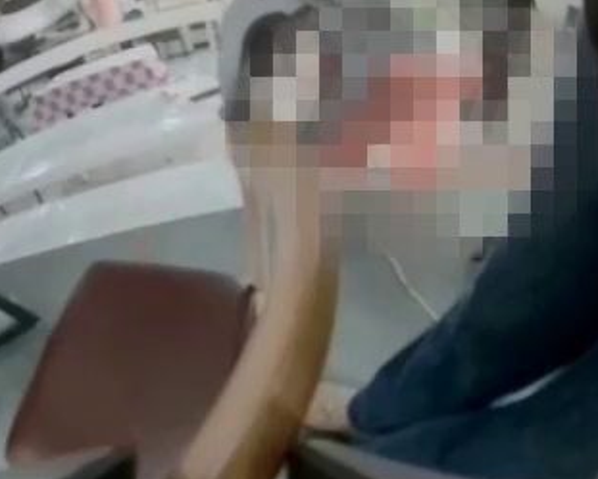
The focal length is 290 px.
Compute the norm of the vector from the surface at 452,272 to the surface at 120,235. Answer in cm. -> 129.9
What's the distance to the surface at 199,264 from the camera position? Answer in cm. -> 98.8
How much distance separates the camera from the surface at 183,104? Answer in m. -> 1.091
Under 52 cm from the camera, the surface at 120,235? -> no
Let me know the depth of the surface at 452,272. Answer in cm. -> 103.4
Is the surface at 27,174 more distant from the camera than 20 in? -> yes
